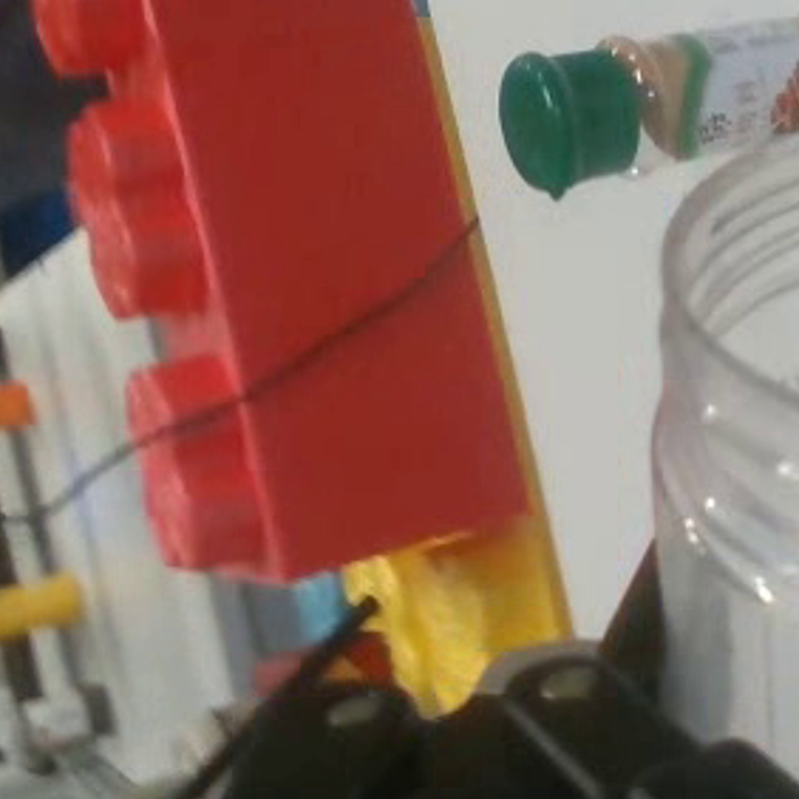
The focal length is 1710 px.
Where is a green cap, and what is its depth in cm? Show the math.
Position in the image: (570, 111)
Opposite edges: (503, 127), (639, 121)
Span in pixels = √((639 - 503)² + (127 - 121)²) = 136 px
Physical span ≈ 3.6 cm
Depth = focal length · physical span / span in pixels = 1710 · 3.6 / 136 = 45.3 cm
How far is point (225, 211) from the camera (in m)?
0.925
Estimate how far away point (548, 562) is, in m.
0.979
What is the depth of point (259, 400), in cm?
92.0
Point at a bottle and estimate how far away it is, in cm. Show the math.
Position in the image: (704, 92)
Opposite edges: (678, 35), (708, 150)
Span in pixels = √((708 - 678)² + (150 - 35)²) = 119 px
Physical span ≈ 3.1 cm
Depth = focal length · physical span / span in pixels = 1710 · 3.1 / 119 = 44.5 cm
